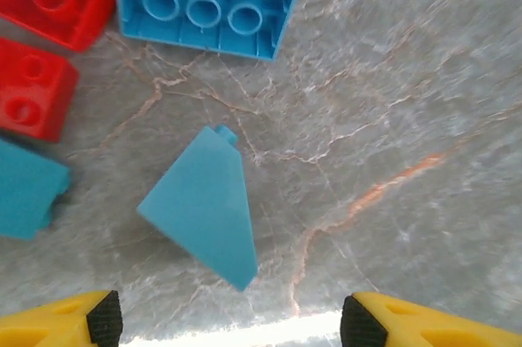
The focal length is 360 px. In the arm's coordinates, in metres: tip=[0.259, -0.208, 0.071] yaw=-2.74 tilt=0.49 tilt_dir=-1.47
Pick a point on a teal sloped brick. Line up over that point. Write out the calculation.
Teal sloped brick: at (200, 207)
Going straight down, the gripper lands at: (218, 277)
Error right in the image ~ -0.006 m
Error up in the image ~ 0.024 m
Image right, in the arm's axes = (cos(yaw), sin(yaw)) = (cos(-2.74), sin(-2.74)) = (-0.920, -0.391)
Image up, in the arm's axes = (-sin(yaw), cos(yaw)) = (0.391, -0.920)
Move = error right * image right + error up * image up = -0.006 * (-0.920, -0.391) + 0.024 * (0.391, -0.920) = (0.015, -0.020) m
Goal = tip + move = (0.259, -0.208) + (0.015, -0.020) = (0.274, -0.228) m
Length of the move = sqrt(0.015**2 + (-0.020)**2) = 0.025 m
Lined up before moving (within 0.02 m)? 0.025 >= 0.02, so no
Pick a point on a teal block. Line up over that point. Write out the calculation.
Teal block: at (0, 180)
Going straight down, the gripper lands at: (218, 277)
Error right in the image ~ -0.074 m
Error up in the image ~ 0.035 m
Image right, in the arm's axes = (cos(yaw), sin(yaw)) = (cos(-2.74), sin(-2.74)) = (-0.920, -0.391)
Image up, in the arm's axes = (-sin(yaw), cos(yaw)) = (0.391, -0.920)
Move = error right * image right + error up * image up = -0.074 * (-0.920, -0.391) + 0.035 * (0.391, -0.920) = (0.082, -0.003) m
Goal = tip + move = (0.259, -0.208) + (0.082, -0.003) = (0.341, -0.211) m
Length of the move = sqrt(0.082**2 + (-0.003)**2) = 0.082 m
Lined up before moving (within 0.02 m)? 0.082 >= 0.02, so no
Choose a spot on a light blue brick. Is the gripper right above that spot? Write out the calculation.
Light blue brick: at (205, 4)
Going straight down, the gripper lands at: (218, 277)
Error right in the image ~ -0.002 m
Error up in the image ~ 0.102 m
Image right, in the arm's axes = (cos(yaw), sin(yaw)) = (cos(-2.74), sin(-2.74)) = (-0.920, -0.391)
Image up, in the arm's axes = (-sin(yaw), cos(yaw)) = (0.391, -0.920)
Move = error right * image right + error up * image up = -0.002 * (-0.920, -0.391) + 0.102 * (0.391, -0.920) = (0.042, -0.093) m
Goal = tip + move = (0.259, -0.208) + (0.042, -0.093) = (0.301, -0.301) m
Length of the move = sqrt(0.042**2 + (-0.093)**2) = 0.102 m
Lined up (within 0.02 m)? 0.102 >= 0.02, so no
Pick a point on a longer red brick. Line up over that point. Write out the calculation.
Longer red brick: at (0, 77)
Going straight down, the gripper lands at: (218, 277)
Error right in the image ~ -0.077 m
Error up in the image ~ 0.073 m
Image right, in the arm's axes = (cos(yaw), sin(yaw)) = (cos(-2.74), sin(-2.74)) = (-0.920, -0.391)
Image up, in the arm's axes = (-sin(yaw), cos(yaw)) = (0.391, -0.920)
Move = error right * image right + error up * image up = -0.077 * (-0.920, -0.391) + 0.073 * (0.391, -0.920) = (0.099, -0.037) m
Goal = tip + move = (0.259, -0.208) + (0.099, -0.037) = (0.358, -0.245) m
Length of the move = sqrt(0.099**2 + (-0.037)**2) = 0.106 m
Lined up before moving (within 0.02 m)? 0.106 >= 0.02, so no
